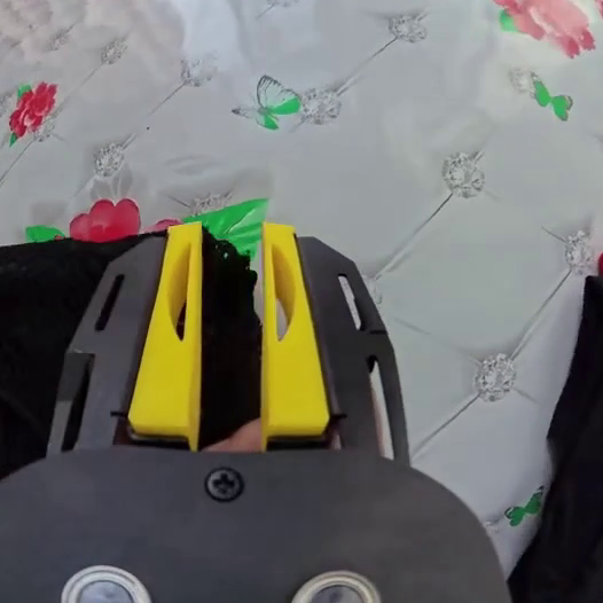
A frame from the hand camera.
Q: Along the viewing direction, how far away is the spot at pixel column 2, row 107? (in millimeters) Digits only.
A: 259
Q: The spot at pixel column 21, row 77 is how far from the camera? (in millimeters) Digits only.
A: 257
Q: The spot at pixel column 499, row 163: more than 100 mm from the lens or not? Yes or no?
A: Yes
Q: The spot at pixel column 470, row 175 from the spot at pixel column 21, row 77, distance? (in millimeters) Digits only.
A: 566
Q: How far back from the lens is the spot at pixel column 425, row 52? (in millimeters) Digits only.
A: 235
